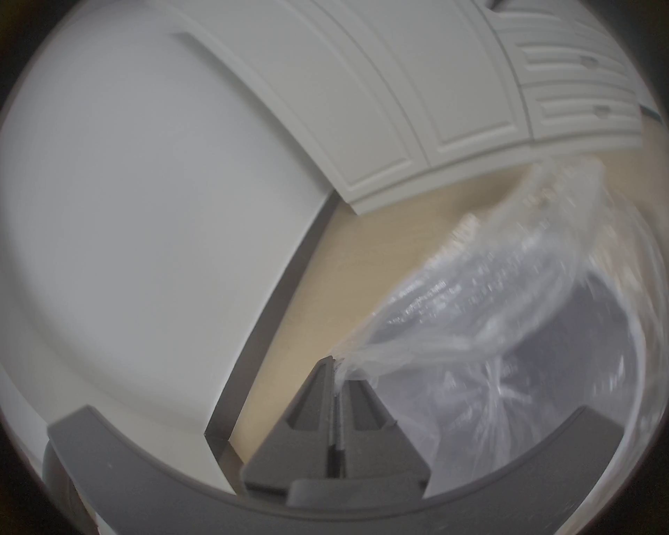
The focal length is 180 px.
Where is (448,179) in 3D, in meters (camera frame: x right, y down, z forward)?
(0.440, -0.339, 0.577)

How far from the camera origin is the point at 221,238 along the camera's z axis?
565 millimetres

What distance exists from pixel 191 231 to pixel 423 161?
832 millimetres

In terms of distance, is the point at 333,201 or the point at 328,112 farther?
the point at 333,201

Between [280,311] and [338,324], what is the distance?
11.56 inches

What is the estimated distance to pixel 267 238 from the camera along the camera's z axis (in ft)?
2.32

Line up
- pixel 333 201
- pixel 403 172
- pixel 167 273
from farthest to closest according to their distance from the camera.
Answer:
1. pixel 333 201
2. pixel 403 172
3. pixel 167 273

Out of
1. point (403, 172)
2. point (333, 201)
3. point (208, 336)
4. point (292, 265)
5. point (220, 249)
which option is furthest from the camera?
point (333, 201)

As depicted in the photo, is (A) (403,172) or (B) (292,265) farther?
(B) (292,265)

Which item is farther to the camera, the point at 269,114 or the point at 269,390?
the point at 269,114

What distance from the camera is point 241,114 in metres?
0.66

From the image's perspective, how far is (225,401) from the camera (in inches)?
17.82

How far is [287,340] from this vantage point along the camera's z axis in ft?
1.96

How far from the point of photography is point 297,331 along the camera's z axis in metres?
0.59

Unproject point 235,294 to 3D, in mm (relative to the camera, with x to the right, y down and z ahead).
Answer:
(-339, 93, 575)

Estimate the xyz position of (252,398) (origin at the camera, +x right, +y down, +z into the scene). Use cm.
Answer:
(-27.6, 44.4, 49.7)

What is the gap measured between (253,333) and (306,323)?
7.95 inches

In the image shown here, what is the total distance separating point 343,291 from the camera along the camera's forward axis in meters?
0.59

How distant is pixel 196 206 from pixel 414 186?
816 millimetres

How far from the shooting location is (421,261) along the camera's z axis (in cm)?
46.2

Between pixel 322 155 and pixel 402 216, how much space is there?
0.40m

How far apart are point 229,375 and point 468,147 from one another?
1.11 m

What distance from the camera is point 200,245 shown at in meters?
0.51
